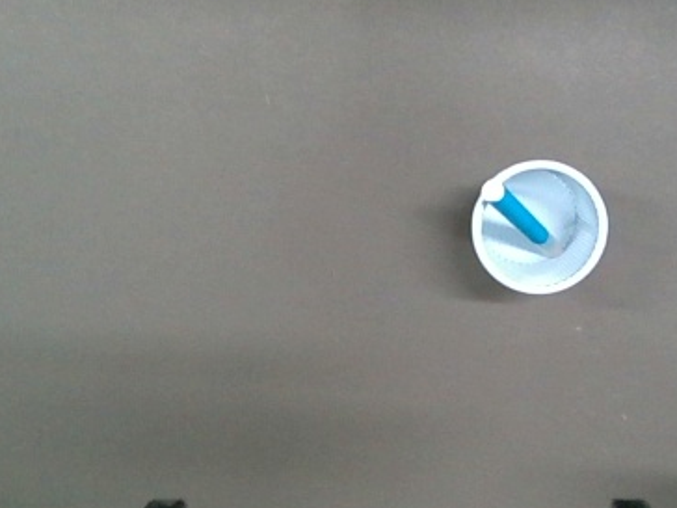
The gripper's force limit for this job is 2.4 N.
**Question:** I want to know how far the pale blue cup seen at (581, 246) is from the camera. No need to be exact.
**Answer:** about 20 inches

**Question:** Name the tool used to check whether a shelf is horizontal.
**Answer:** A spirit level

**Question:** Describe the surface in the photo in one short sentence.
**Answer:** It is a plain, flat, grey-brown surface.

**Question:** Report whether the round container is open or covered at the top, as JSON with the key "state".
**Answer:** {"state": "open"}

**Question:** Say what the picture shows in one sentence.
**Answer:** A view from above of a round white-rimmed container holding a blue and white pen-like object, on a plain grey-brown surface.

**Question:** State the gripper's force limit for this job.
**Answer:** 2.4 N

